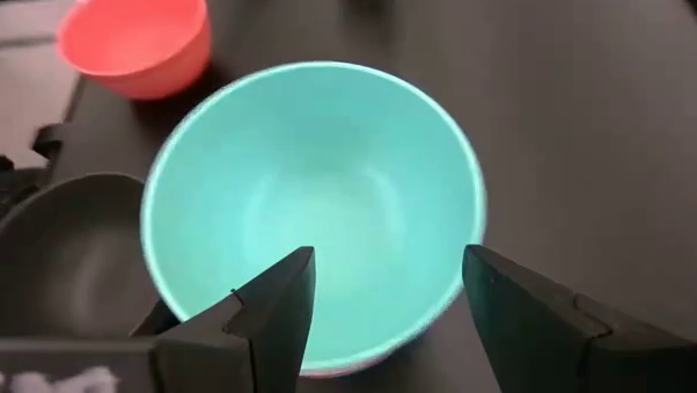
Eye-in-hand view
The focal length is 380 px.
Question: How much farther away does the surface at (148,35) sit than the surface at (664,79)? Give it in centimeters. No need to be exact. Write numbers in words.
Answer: Seven centimetres

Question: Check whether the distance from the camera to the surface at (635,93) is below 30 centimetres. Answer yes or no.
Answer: No

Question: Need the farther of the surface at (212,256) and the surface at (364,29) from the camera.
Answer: The surface at (364,29)

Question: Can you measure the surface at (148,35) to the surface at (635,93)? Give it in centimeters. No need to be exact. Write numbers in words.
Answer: Fifty-three centimetres

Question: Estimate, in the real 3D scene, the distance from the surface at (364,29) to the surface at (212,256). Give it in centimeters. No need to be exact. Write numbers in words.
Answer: Thirty-five centimetres

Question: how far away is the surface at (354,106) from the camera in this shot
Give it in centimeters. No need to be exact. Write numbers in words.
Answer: Twenty-one centimetres

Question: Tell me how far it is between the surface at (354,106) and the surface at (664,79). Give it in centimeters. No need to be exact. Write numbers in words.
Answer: Thirty-five centimetres

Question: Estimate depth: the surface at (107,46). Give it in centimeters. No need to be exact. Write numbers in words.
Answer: Forty-one centimetres

